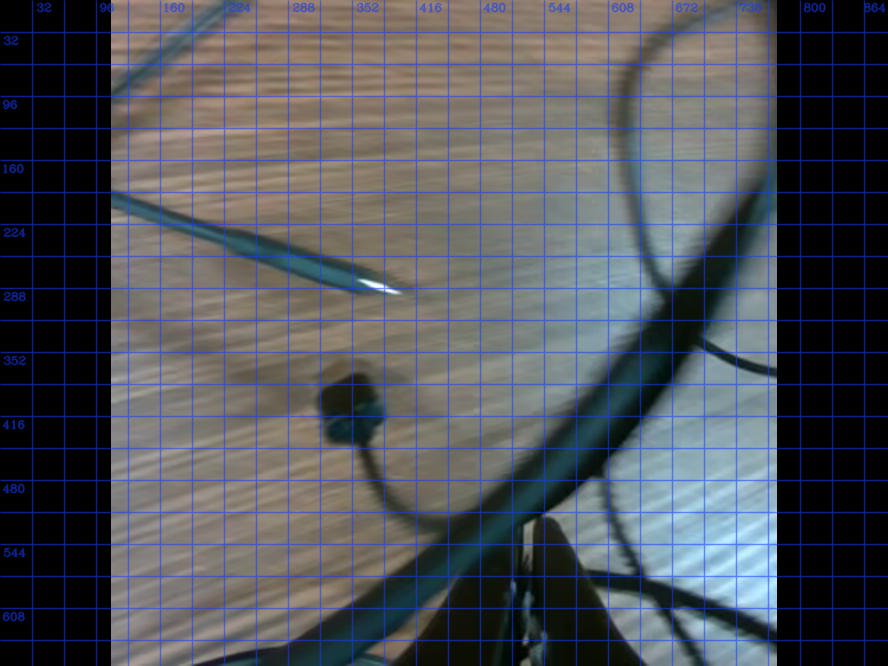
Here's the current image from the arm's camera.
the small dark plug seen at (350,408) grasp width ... 0.7 inches
